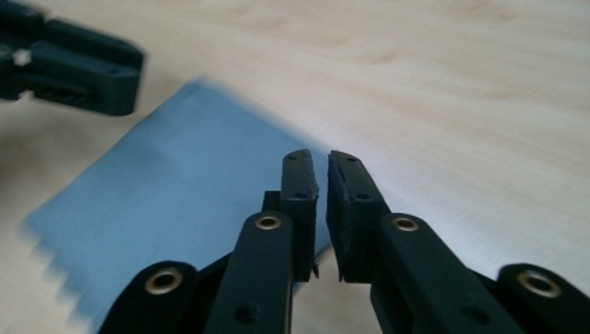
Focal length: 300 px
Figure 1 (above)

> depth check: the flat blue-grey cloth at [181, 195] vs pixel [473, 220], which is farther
I think the flat blue-grey cloth at [181, 195].
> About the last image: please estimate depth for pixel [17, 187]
Roughly 17.2 cm.
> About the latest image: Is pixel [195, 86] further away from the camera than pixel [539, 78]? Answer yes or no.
yes
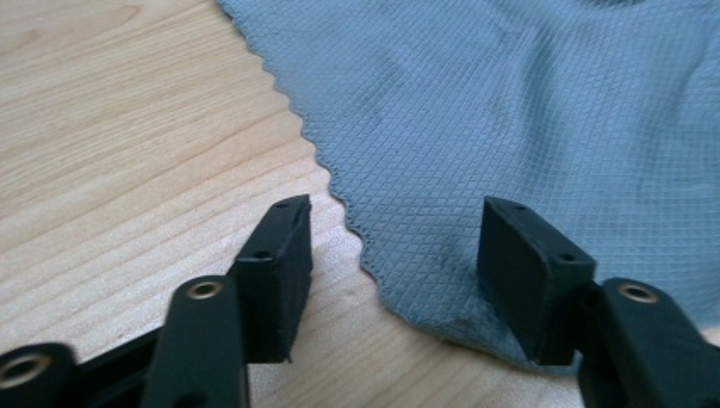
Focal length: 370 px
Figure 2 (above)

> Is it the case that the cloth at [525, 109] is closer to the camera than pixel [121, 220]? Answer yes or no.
no
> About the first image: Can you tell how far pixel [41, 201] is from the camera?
Estimated at 16.4 cm.
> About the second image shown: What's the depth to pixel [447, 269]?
That's 9.5 cm.
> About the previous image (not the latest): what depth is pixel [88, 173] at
It's about 16.8 cm away.
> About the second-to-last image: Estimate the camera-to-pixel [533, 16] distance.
Roughly 17.7 cm.
